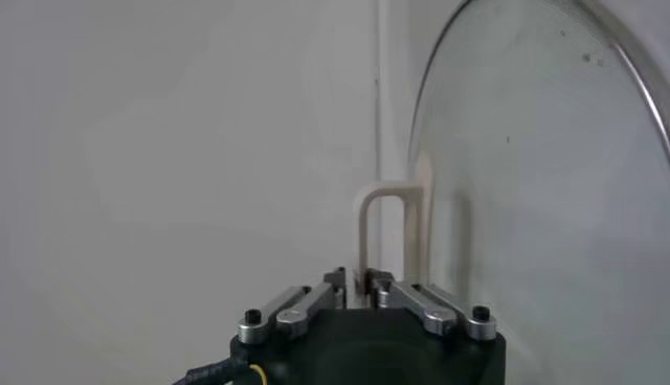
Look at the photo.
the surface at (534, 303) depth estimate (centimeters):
16.0
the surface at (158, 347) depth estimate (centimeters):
63.0
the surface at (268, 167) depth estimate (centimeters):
57.8
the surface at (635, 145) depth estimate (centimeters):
10.5
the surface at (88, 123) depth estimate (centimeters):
55.3
